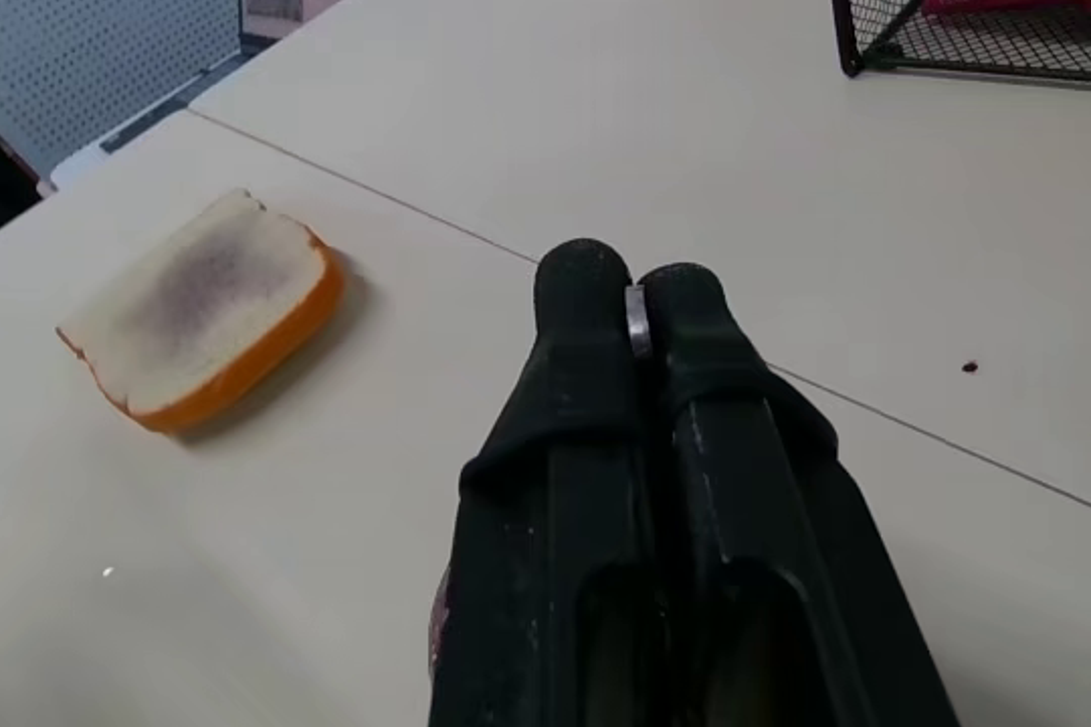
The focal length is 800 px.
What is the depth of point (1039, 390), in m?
0.204
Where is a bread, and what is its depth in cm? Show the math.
Location: (205, 316)
Edges: (105, 396), (309, 230)
Size in the image = √((309 - 105)² + (396 - 230)²) = 263 px
True size ≈ 10.2 cm
Distance from the camera = focal length · true size / size in the image = 800 · 10.2 / 263 = 31.0 cm
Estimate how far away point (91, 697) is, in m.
0.232
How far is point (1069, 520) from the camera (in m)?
0.179
